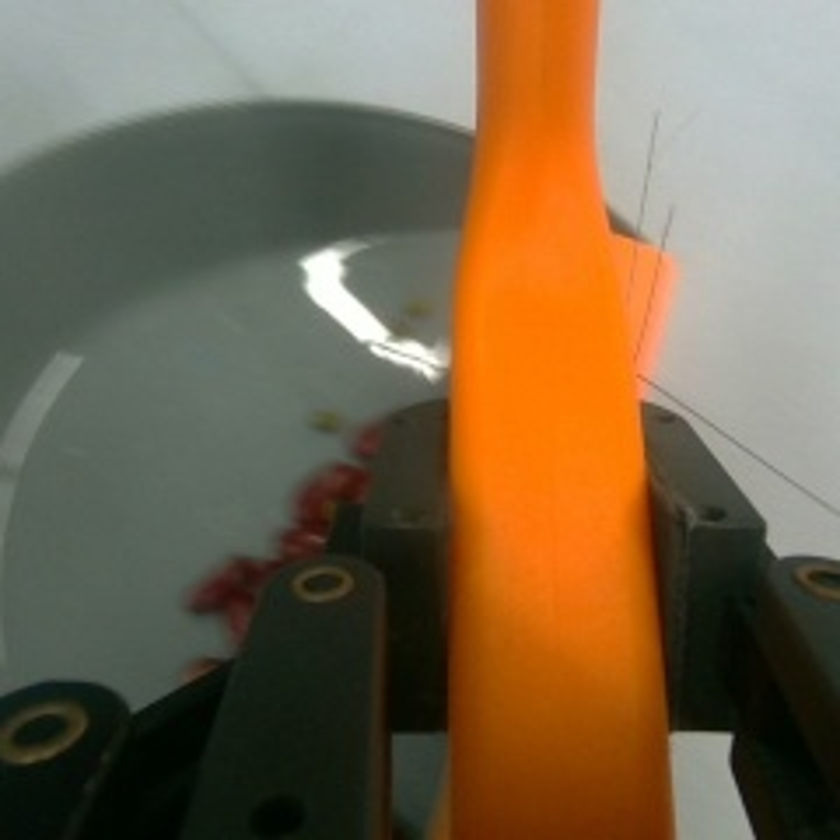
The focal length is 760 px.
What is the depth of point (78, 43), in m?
0.23
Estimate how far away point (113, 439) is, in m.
0.18
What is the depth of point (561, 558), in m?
0.08
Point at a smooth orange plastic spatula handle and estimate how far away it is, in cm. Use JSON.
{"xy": [558, 705], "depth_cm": 7.4}
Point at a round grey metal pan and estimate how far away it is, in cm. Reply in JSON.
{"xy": [43, 393], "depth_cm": 18.4}
